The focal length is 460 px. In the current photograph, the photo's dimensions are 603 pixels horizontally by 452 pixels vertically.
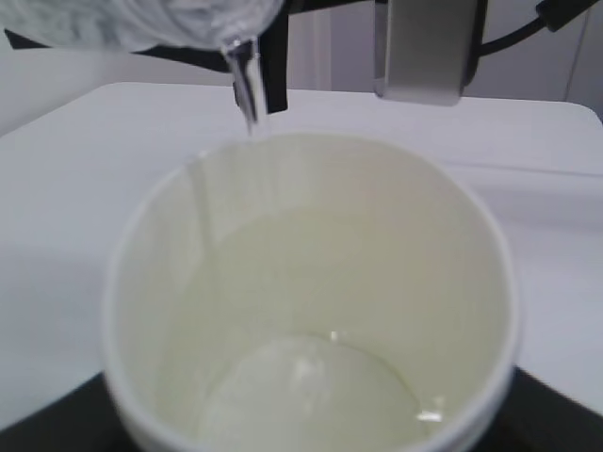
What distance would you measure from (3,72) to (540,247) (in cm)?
52.9

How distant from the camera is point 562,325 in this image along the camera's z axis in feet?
0.767

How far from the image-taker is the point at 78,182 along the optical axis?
0.388 meters

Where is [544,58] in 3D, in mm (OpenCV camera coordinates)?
(754, -473, 1455)

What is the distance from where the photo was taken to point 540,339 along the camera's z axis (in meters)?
0.227

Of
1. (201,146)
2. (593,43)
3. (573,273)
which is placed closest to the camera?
(573,273)

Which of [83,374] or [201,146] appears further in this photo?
[201,146]

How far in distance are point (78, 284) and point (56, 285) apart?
1.4 centimetres

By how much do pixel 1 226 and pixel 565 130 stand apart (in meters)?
0.480

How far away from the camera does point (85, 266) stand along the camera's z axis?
0.958ft

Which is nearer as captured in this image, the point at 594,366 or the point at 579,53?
the point at 594,366

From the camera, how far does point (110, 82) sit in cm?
63.4

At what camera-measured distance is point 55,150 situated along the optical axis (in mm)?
447

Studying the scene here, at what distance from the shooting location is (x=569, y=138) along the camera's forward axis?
1.379 ft

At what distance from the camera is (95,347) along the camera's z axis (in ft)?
0.770

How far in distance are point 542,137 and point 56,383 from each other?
41.8cm

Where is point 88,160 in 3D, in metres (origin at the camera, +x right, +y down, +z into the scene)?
(-0.194, -0.046, 0.424)

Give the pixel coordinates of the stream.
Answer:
(248, 93)
